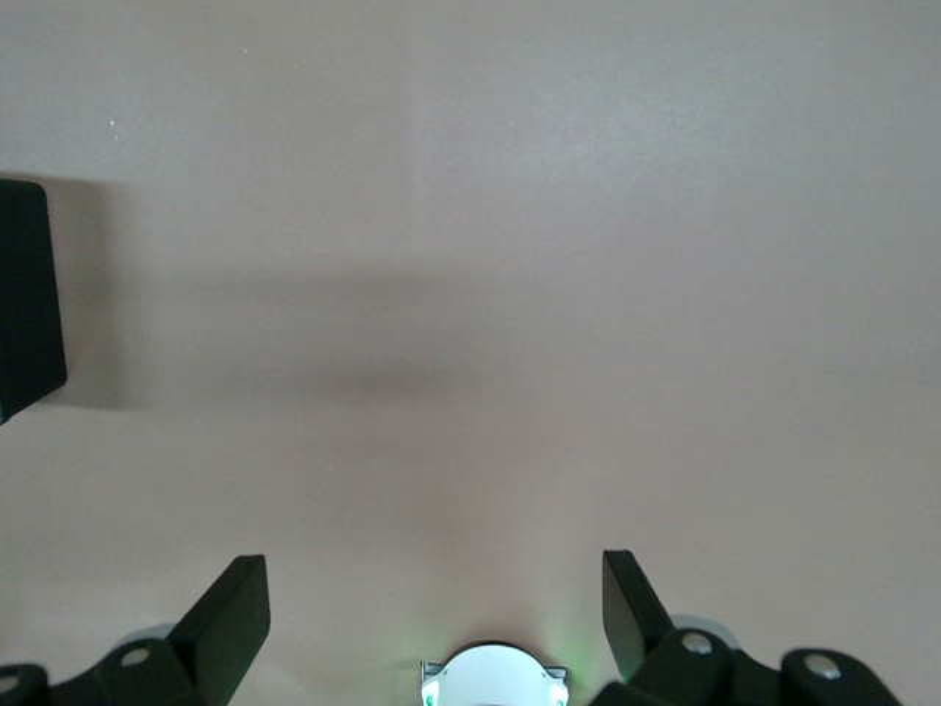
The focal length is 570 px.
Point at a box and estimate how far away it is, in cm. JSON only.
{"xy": [27, 294], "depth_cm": 55.6}
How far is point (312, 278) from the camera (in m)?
0.601
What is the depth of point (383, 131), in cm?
55.7
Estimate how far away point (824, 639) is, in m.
0.699
